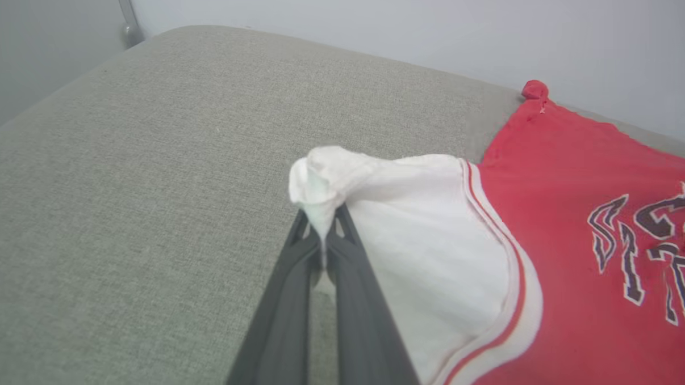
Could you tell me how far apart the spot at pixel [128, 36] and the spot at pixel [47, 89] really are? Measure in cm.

Approximately 22.1 cm.

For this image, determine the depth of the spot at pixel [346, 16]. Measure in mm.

Close to 533 mm.

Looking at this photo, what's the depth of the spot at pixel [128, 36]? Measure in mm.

Estimated at 619 mm.

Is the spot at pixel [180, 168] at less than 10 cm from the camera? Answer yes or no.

No

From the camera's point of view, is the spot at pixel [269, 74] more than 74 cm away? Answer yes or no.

No

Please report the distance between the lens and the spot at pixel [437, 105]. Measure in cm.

It's 31.5 cm away.

